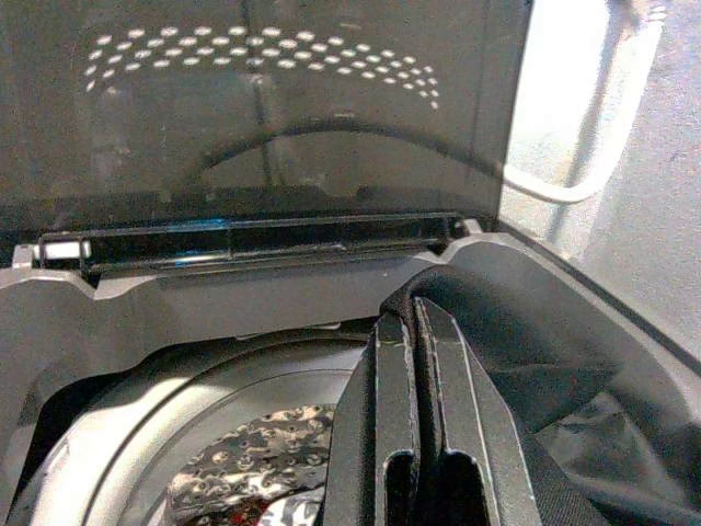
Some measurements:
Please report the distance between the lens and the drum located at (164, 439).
396 mm.
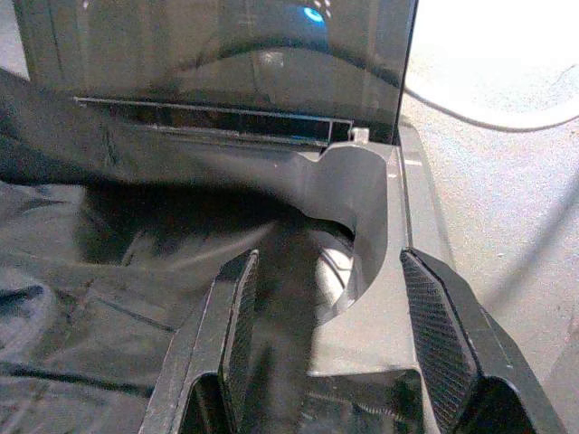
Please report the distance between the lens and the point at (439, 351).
81 mm.
